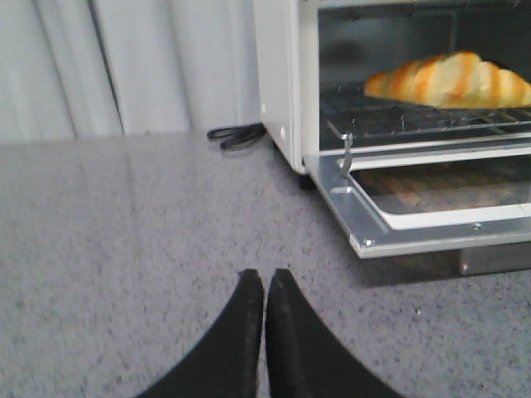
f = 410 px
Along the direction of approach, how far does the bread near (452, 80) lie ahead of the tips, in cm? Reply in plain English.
About 28 centimetres, forward only.
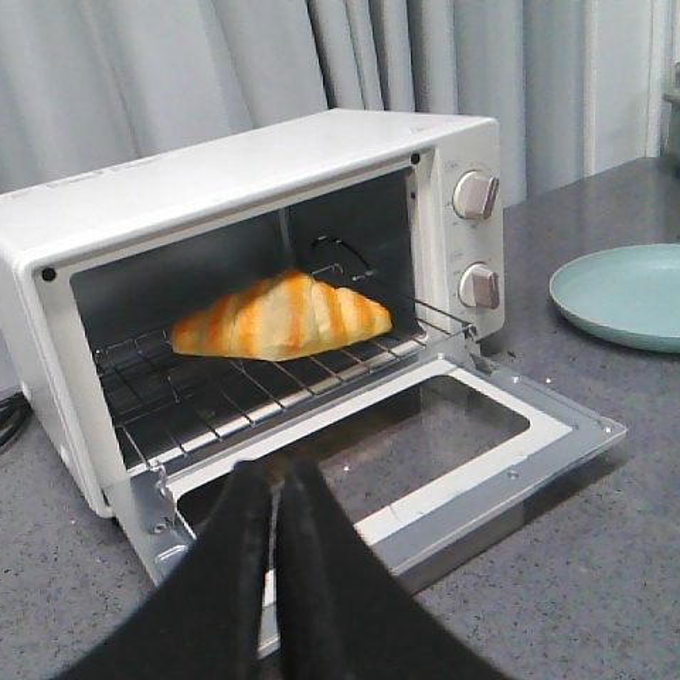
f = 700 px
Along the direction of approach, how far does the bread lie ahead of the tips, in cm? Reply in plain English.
About 33 centimetres, forward only.
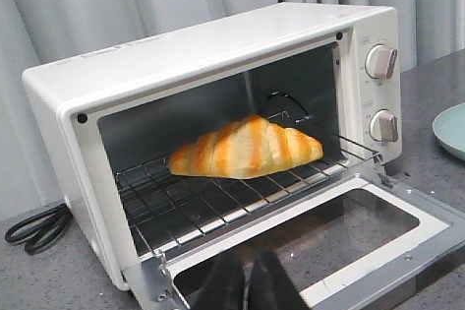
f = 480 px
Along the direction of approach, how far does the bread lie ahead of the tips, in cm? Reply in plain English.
About 33 centimetres, forward only.
